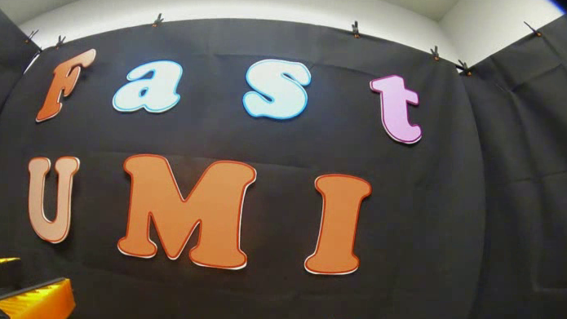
please estimate depth for point (204, 193) -> 63.4cm from the camera.
What's the distance from my viewpoint to point (301, 38)? -> Roughly 84.2cm.
What is the distance between the camera and point (280, 197)? -> 66.3cm or so.
I'd like the distance from the camera to point (84, 164). -> That's 60.5cm.
Straight-line distance, point (84, 164) to point (301, 38)? -> Around 83.7cm.
How far away does point (415, 193) sit from the point where this was shot? -> Somewhere near 72.7cm.
Can you tell how far point (222, 229) is from the camera? -> Somewhere near 61.9cm.
Looking at this photo, what's the depth of point (248, 194)? -> I'd estimate 65.3cm.
